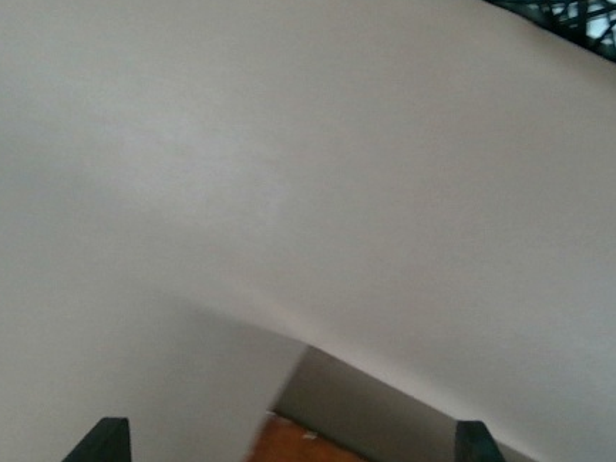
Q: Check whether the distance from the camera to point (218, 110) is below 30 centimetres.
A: Nope
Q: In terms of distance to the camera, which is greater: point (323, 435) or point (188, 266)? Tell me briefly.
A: Point (188, 266) is the farther one.
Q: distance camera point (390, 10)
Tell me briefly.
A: Maybe 51.2 centimetres.
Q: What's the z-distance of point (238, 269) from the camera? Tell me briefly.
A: Depth: 51.1 centimetres.
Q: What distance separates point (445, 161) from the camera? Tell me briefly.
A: Its depth is about 49.8 centimetres.
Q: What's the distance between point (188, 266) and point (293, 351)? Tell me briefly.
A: Approximately 12.5 centimetres.
